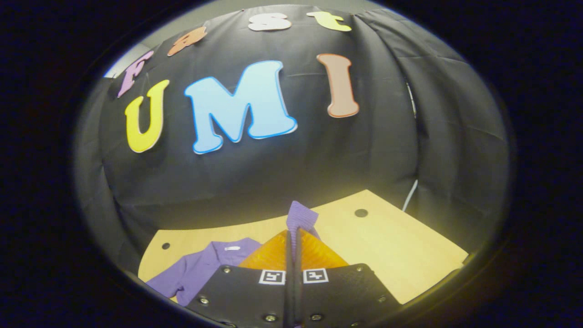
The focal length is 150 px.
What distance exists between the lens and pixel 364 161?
22.36 inches

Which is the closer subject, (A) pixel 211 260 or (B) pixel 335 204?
(A) pixel 211 260

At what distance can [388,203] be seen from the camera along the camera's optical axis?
47.9 cm

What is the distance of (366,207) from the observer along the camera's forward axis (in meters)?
0.496

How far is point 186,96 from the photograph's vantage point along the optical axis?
1.152 ft

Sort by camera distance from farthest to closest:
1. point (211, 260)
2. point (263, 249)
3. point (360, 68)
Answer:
1. point (360, 68)
2. point (211, 260)
3. point (263, 249)

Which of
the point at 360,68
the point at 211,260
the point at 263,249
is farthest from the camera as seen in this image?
the point at 360,68

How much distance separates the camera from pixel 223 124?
40.5cm

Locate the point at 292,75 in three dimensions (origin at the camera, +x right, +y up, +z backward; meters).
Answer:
(0.000, 0.337, -0.384)

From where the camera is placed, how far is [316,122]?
46.0cm

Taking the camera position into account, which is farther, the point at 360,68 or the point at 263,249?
the point at 360,68

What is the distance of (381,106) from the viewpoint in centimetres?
47.2

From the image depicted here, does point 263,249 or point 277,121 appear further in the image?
point 277,121

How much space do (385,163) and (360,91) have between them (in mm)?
357

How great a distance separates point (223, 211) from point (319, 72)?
673 millimetres

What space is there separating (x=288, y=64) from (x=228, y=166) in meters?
0.434

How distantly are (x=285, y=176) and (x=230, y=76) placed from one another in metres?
0.437

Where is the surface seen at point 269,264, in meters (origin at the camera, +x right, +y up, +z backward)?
(-0.015, -0.072, -0.075)

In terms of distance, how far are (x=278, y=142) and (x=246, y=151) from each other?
108 millimetres

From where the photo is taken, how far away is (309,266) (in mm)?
73

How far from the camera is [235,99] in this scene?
1.260ft

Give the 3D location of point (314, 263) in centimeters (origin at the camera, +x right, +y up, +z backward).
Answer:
(1.5, -7.2, -7.6)

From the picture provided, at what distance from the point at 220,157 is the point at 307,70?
0.439 meters
